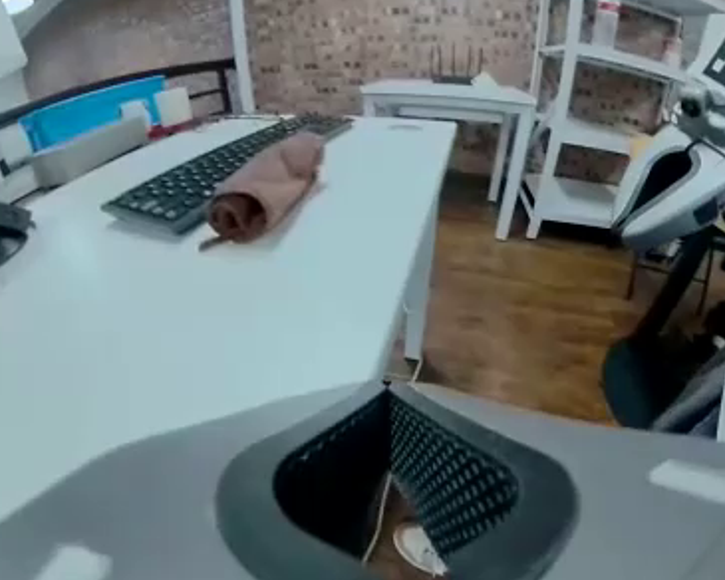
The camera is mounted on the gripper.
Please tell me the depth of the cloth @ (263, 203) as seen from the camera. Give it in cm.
21.6 centimetres

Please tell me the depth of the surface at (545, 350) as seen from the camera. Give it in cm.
106.3 centimetres

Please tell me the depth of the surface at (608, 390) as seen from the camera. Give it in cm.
92.6 centimetres

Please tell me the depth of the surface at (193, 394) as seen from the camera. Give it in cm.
13.0 centimetres

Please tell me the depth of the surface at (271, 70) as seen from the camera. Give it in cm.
188.8 centimetres

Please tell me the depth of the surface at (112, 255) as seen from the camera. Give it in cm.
21.8 centimetres

